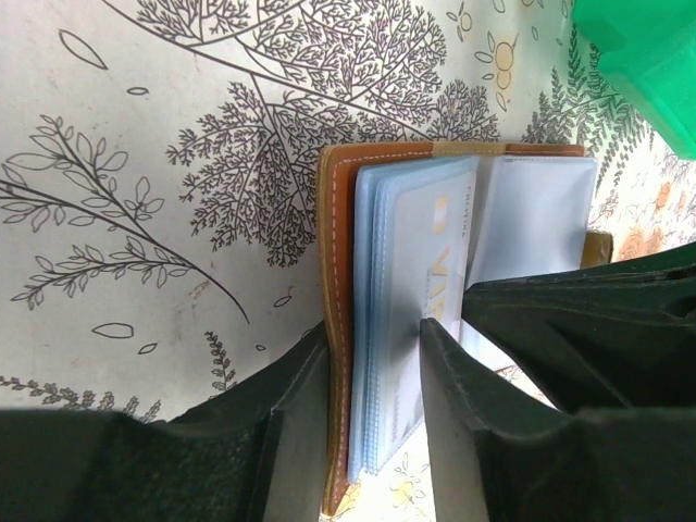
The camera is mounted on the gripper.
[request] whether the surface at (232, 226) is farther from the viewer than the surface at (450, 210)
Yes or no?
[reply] No
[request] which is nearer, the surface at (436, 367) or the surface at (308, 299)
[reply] I'd say the surface at (436, 367).
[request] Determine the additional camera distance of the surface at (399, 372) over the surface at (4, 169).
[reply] Around 5.4 centimeters, I think.
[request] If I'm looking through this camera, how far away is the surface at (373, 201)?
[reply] That's 11.6 centimeters.
